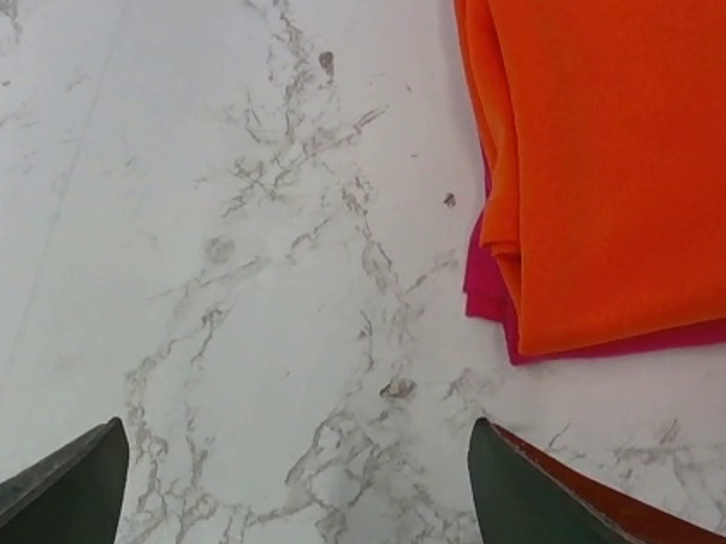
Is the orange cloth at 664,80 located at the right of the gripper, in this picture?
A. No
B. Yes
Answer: B.
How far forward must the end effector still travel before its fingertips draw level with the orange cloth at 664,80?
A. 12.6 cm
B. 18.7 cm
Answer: A.
